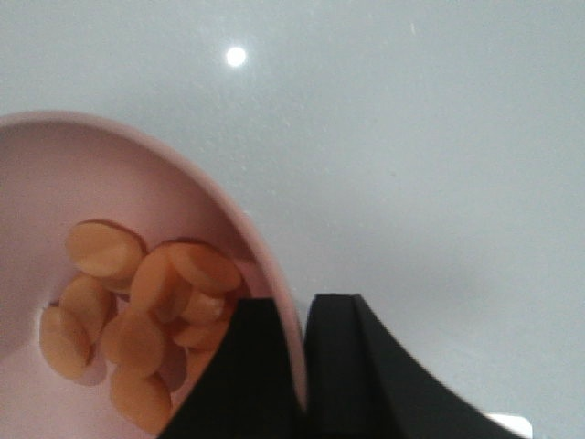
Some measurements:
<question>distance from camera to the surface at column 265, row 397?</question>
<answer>roughly 7.6 centimeters</answer>
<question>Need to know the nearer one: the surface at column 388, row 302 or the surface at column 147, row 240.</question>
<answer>the surface at column 147, row 240</answer>
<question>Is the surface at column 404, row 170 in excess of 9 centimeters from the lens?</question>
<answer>yes</answer>
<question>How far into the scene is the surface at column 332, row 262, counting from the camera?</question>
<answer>roughly 19.0 centimeters</answer>
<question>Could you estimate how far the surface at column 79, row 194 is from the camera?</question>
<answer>roughly 14.6 centimeters</answer>
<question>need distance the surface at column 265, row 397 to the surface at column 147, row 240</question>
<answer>roughly 9.5 centimeters</answer>
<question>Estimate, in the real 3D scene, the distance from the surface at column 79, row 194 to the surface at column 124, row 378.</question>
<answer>roughly 6.3 centimeters</answer>
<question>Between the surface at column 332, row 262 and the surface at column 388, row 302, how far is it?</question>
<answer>roughly 2.8 centimeters</answer>
